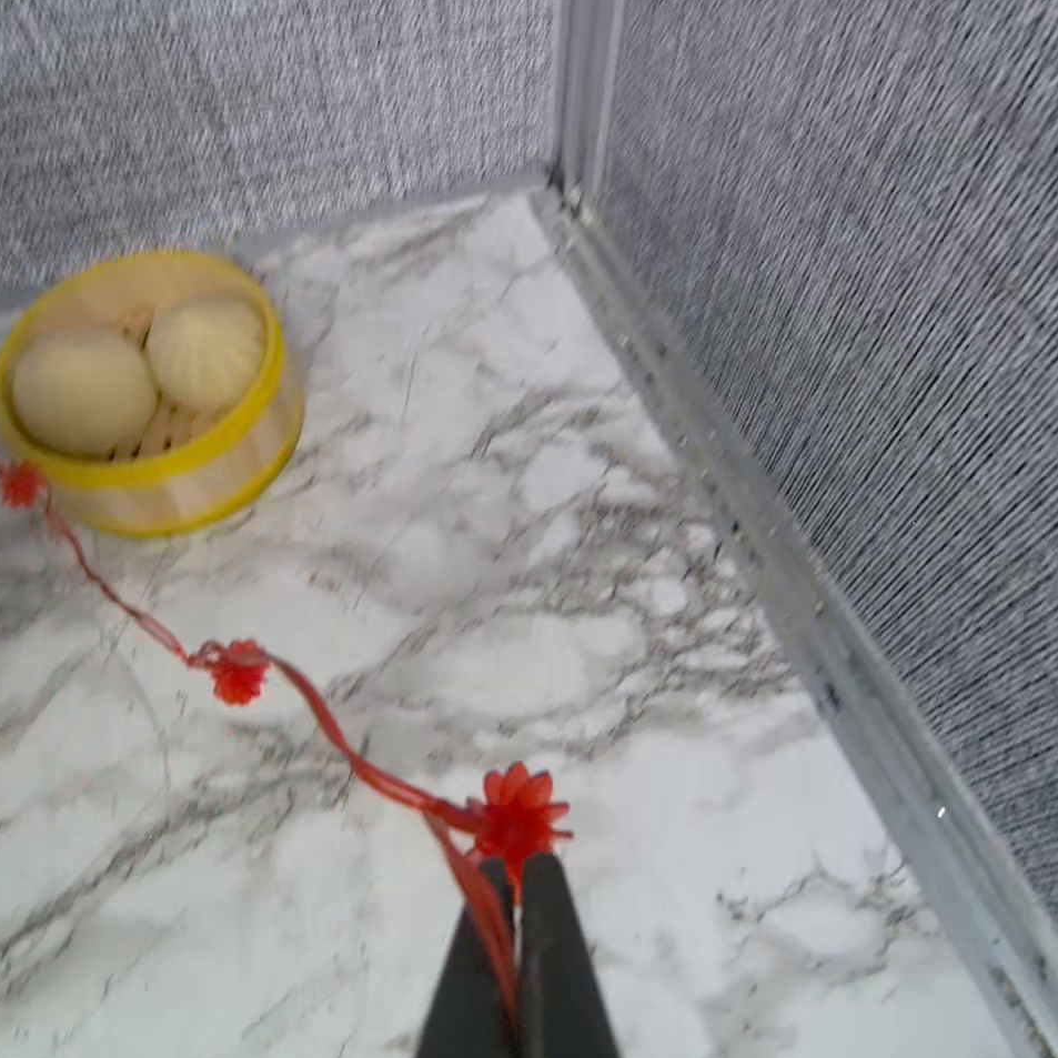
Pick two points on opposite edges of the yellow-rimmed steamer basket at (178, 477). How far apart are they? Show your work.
True size: about 17.6 cm
Edge pixels: (100, 265), (193, 529)
Apparent size = sqrt((193 - 100)^2 + (529 - 265)^2) = 280 px
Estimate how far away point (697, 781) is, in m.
0.386
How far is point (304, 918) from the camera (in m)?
0.347
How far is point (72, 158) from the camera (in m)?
0.483
